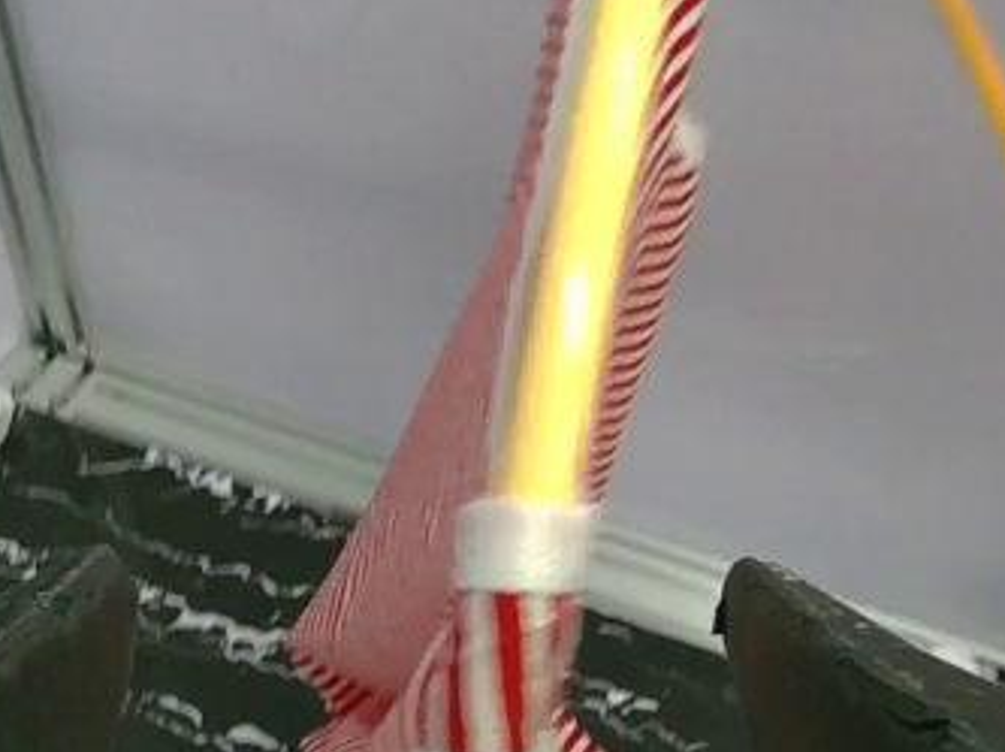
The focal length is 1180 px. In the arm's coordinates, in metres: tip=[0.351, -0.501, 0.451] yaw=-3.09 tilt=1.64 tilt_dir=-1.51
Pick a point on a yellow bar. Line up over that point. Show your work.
Yellow bar: at (568, 324)
Spot straight below the gripper: (425, 679)
Gap right in the picture ≈ 0.018 m
Gap up in the picture ≈ 0.039 m
Picture right, in the arm's axes = (cos(yaw), sin(yaw)) = (cos(-3.09), sin(-3.09)) = (-0.999, -0.052)
Picture up, in the arm's axes = (-sin(yaw), cos(yaw)) = (0.052, -0.999)
Move = gap right × picture right + gap up × picture up = 0.018 × (-0.999, -0.052) + 0.039 × (0.052, -0.999) = (-0.016, -0.040) m
New position = tip + move = (0.351, -0.501) + (-0.016, -0.040) = (0.335, -0.541) m
Length of the move = √((-0.016)² + (-0.040)²) = 0.043 m
Lined up already (within 0.02 m)? 0.043 ≥ 0.02, so no
